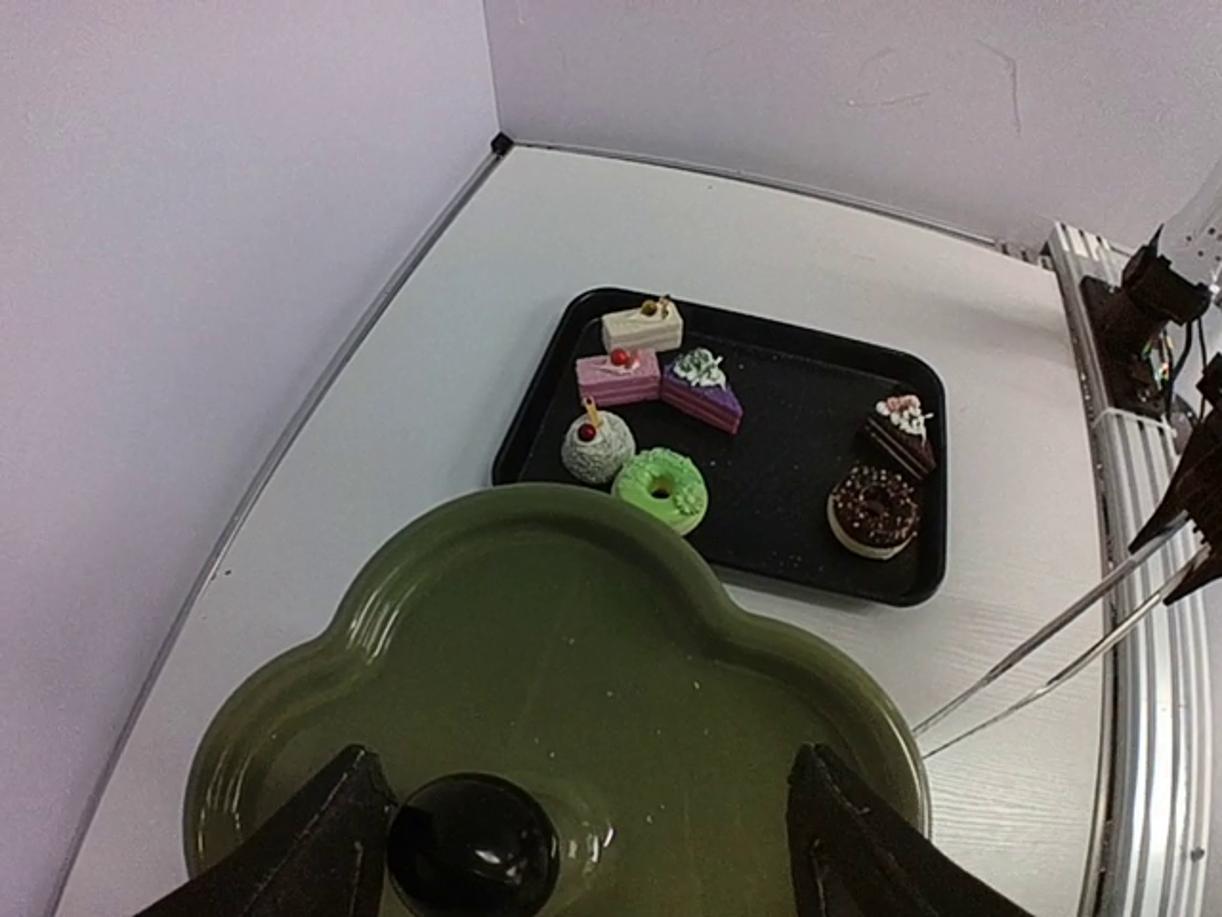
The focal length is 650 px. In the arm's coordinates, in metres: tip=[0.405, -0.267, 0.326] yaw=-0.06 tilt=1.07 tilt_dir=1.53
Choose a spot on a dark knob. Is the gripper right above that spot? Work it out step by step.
Dark knob: at (472, 849)
Where the gripper would land: (604, 812)
Offset right in the image ≈ -0.018 m
Offset up in the image ≈ -0.011 m
Image right, in the arm's axes = (cos(yaw), sin(yaw)) = (cos(-0.06), sin(-0.06)) = (0.998, -0.060)
Image up, in the arm's axes = (-sin(yaw), cos(yaw)) = (0.060, 0.998)
Move = offset right · image right + offset up · image up = -0.018 · (0.998, -0.060) + (-0.011) · (0.060, 0.998) = (-0.019, -0.010) m
New position = tip + move = (0.405, -0.267) + (-0.019, -0.010) = (0.386, -0.277) m
Distance to move = √((-0.019)² + (-0.010)²) = 0.021 m
Lined up (within 0.02 m)? 0.021 ≥ 0.02, so no
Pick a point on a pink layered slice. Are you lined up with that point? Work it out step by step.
Pink layered slice: at (608, 383)
Where the gripper would land: (604, 812)
Offset right in the image ≈ -0.001 m
Offset up in the image ≈ 0.331 m
Image right, in the arm's axes = (cos(yaw), sin(yaw)) = (cos(-0.06), sin(-0.06)) = (0.998, -0.060)
Image up, in the arm's axes = (-sin(yaw), cos(yaw)) = (0.060, 0.998)
Move = offset right · image right + offset up · image up = -0.001 · (0.998, -0.060) + 0.331 · (0.060, 0.998) = (0.019, 0.330) m
New position = tip + move = (0.405, -0.267) + (0.019, 0.330) = (0.424, 0.063) m
Distance to move = √(0.019² + 0.330²) = 0.331 m
Lined up (within 0.02 m)? 0.331 ≥ 0.02, so no
